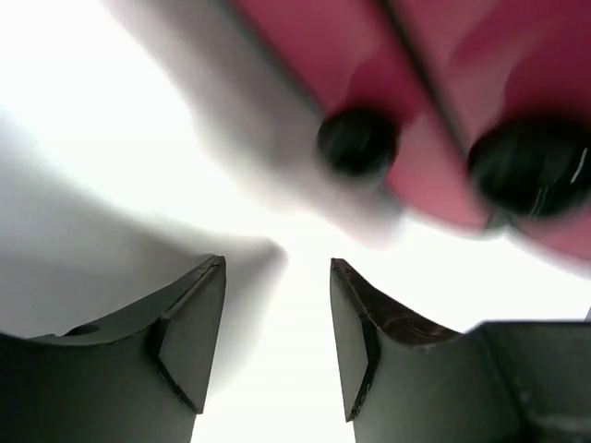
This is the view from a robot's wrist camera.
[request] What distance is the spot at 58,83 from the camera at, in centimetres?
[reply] 10.4 centimetres
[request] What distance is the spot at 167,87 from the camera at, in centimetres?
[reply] 12.2 centimetres
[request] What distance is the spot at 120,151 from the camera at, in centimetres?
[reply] 11.8 centimetres
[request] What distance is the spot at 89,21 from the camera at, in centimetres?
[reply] 10.4 centimetres
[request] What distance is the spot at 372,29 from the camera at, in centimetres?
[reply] 9.9 centimetres
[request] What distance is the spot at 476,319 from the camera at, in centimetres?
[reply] 34.0 centimetres
